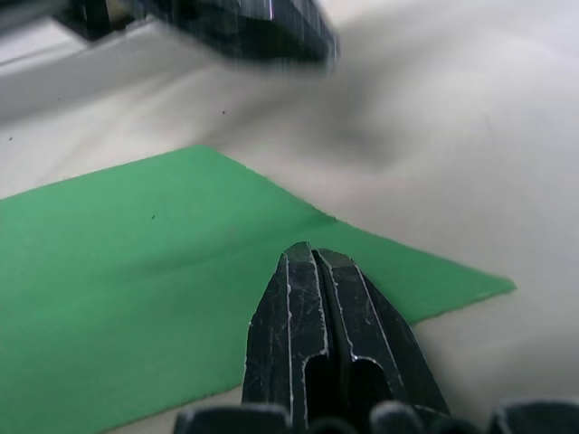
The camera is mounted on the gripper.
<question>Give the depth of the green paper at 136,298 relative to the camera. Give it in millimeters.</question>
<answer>104 millimeters</answer>
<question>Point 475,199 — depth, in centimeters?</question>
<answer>11.4 centimeters</answer>
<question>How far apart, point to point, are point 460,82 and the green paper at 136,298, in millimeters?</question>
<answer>153 millimeters</answer>
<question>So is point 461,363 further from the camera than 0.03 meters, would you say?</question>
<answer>Yes</answer>
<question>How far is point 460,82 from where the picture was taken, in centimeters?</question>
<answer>15.2 centimeters</answer>
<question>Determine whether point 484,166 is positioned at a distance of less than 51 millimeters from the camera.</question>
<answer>No</answer>
